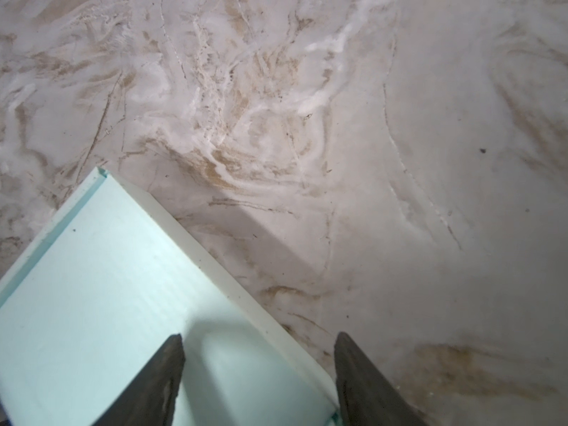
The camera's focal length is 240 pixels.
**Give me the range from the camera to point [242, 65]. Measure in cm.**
Roughly 17.0 cm.

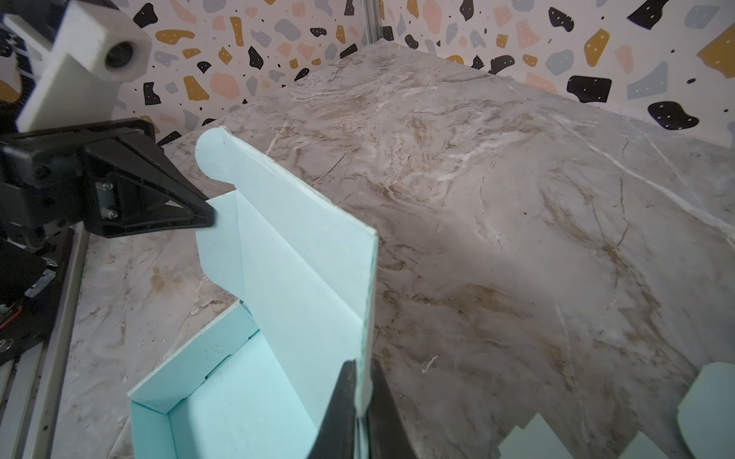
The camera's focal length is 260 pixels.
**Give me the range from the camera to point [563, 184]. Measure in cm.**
Roughly 29.2 cm.

